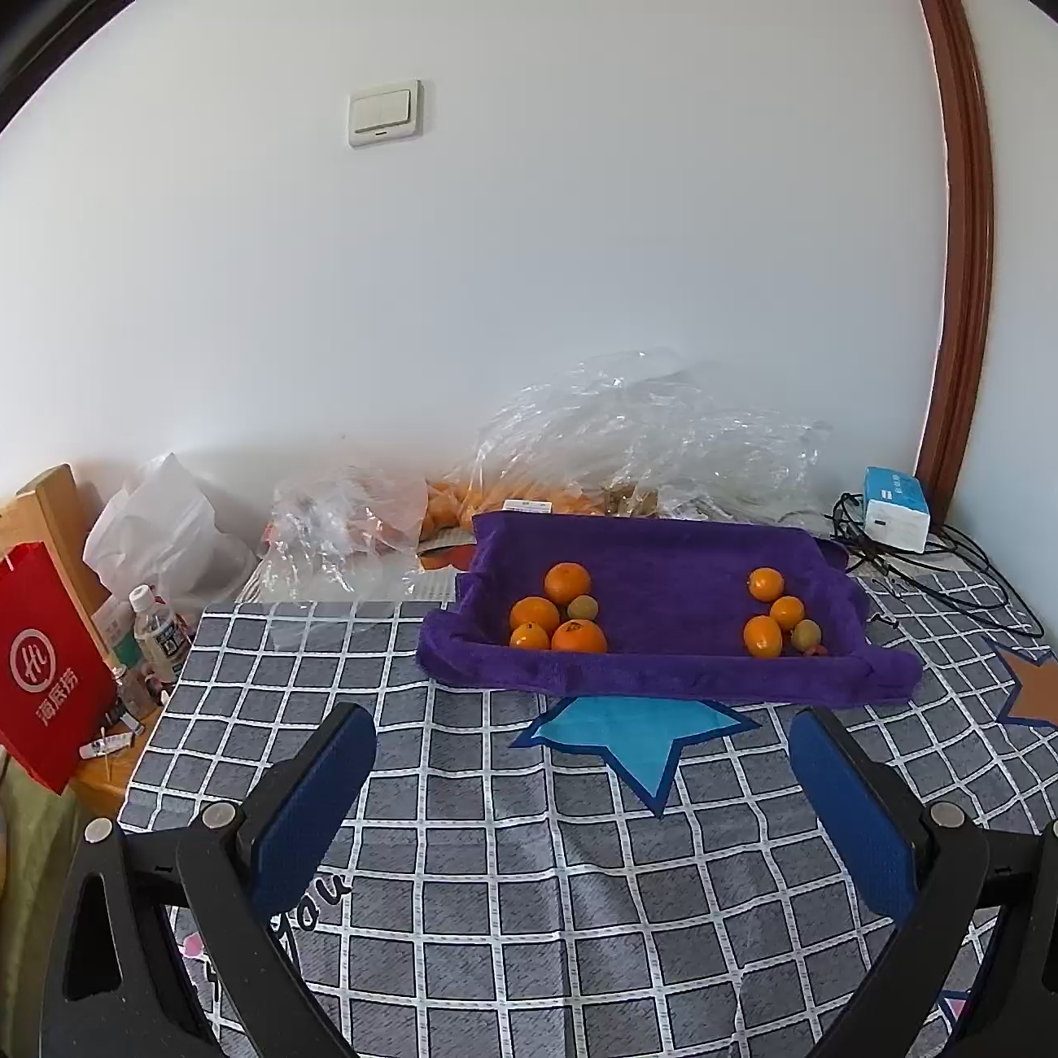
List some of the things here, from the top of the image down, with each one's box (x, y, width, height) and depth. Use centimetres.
clear plastic bag: [460, 350, 369, 177], 58.2 cm
clear plastic bag: [258, 466, 171, 135], 46.2 cm
blue and white box: [863, 467, 67, 86], 53.5 cm
orange fruit: [426, 493, 33, 35], 56.6 cm
purple cloth tray: [418, 512, 504, 195], 45.9 cm
orange fruit: [544, 562, 48, 44], 43.5 cm
orange fruit: [748, 567, 37, 36], 44.2 cm
brown round fruit: [566, 594, 33, 27], 42.1 cm
orange fruit: [769, 595, 37, 37], 40.8 cm
orange fruit: [509, 596, 52, 40], 39.8 cm
orange fruit: [743, 615, 40, 43], 38.3 cm
orange fruit: [551, 619, 56, 35], 36.7 cm
brown round fruit: [790, 619, 32, 35], 38.7 cm
orange fruit: [509, 622, 41, 28], 36.8 cm

